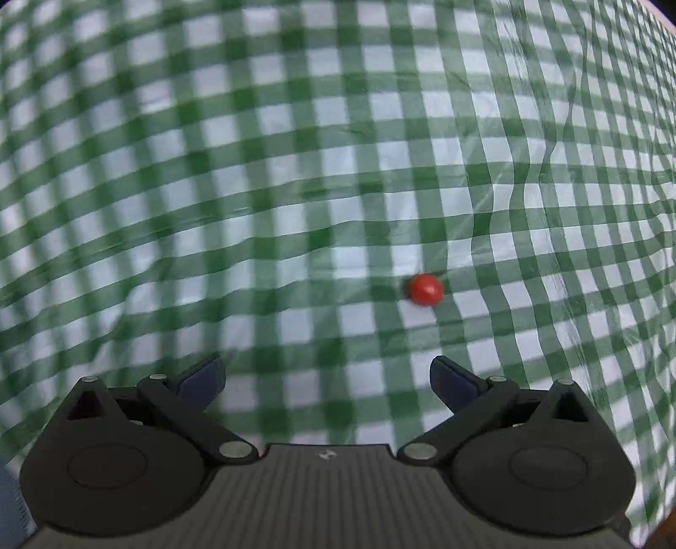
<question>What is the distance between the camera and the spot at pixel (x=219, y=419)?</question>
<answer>25.7 centimetres</answer>
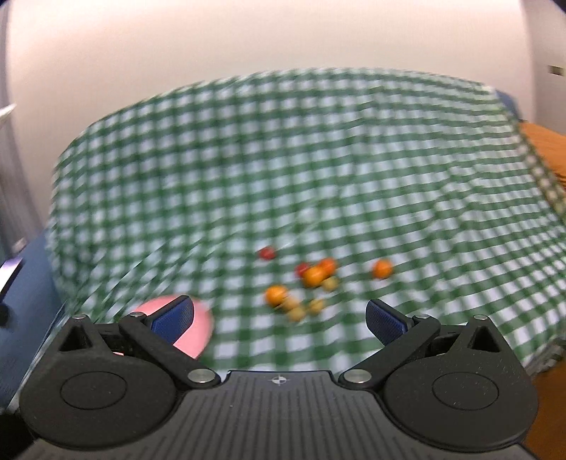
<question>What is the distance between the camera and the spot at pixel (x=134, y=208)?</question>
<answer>67.2 centimetres</answer>
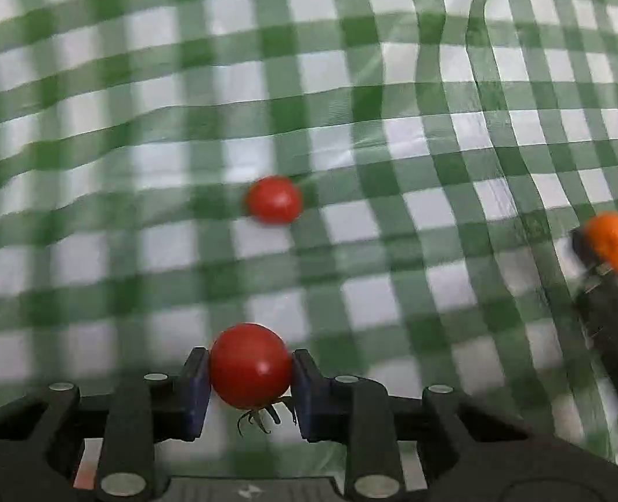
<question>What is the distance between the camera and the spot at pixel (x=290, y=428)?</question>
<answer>22.1 centimetres</answer>
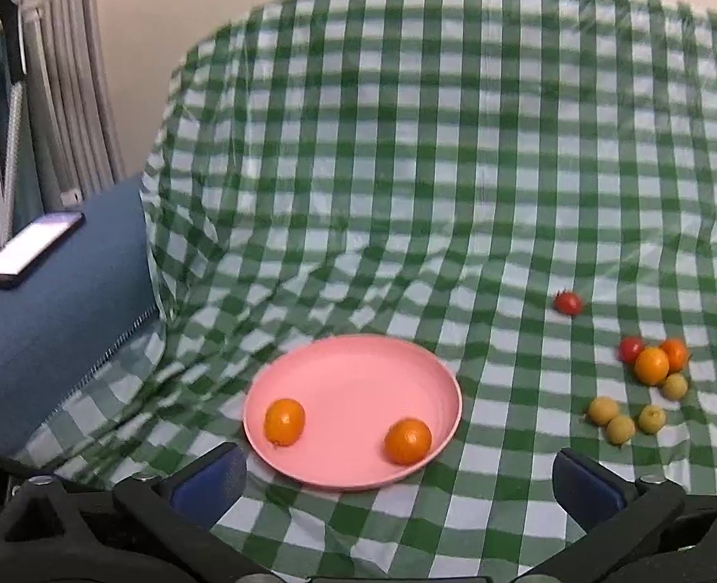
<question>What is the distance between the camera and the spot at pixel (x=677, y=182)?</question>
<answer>55.7 centimetres</answer>
